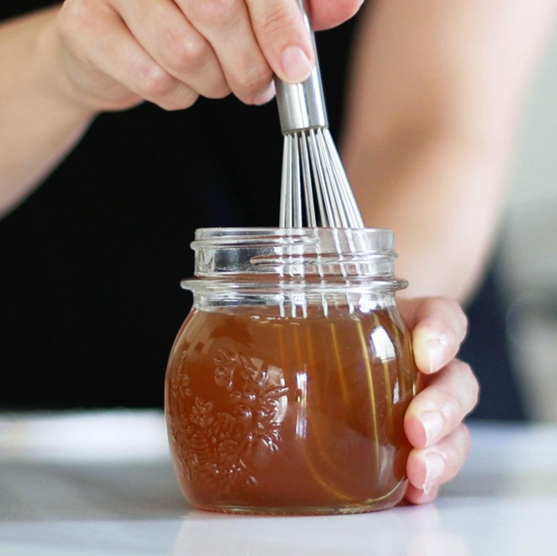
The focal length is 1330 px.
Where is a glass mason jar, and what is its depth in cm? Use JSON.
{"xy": [292, 372], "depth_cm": 38.3}
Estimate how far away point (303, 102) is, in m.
0.40
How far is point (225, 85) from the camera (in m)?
0.43
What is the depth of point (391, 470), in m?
0.40
